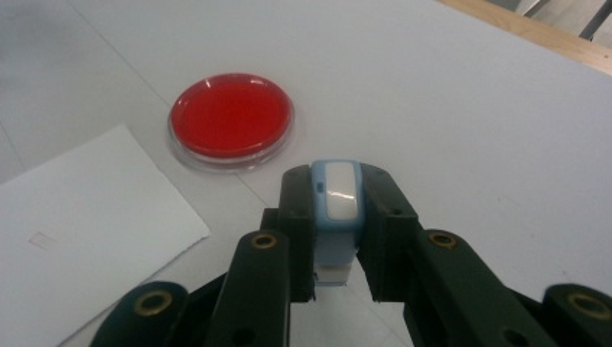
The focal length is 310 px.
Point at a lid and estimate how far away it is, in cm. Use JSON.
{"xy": [230, 123], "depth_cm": 19.5}
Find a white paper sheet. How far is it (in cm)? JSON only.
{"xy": [98, 220], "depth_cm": 16.6}
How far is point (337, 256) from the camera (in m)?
0.097
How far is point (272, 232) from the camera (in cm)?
7.4
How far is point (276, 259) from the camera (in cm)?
6.5
